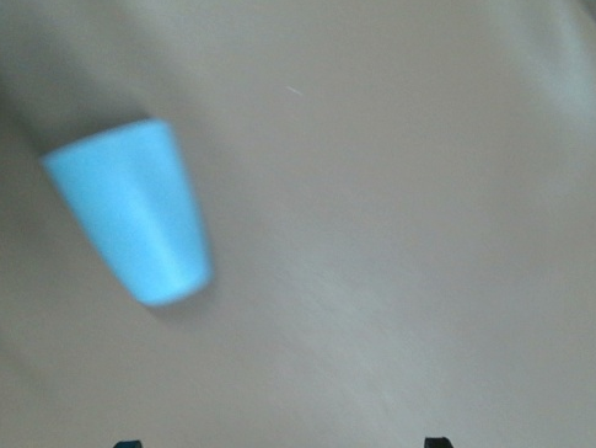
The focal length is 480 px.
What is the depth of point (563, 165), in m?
0.424
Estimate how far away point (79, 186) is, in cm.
29.9
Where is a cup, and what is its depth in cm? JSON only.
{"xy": [135, 228], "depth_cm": 31.7}
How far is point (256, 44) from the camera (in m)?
0.345
